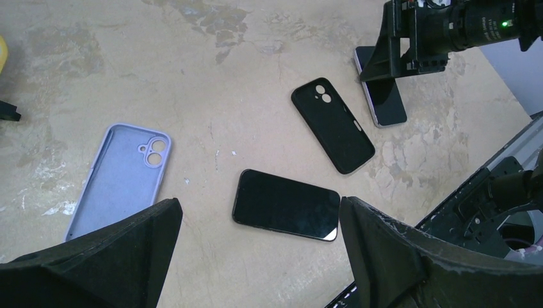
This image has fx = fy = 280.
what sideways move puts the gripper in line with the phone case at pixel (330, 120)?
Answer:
0.094 meters right.
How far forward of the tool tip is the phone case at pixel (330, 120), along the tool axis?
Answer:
Approximately 0.249 meters.
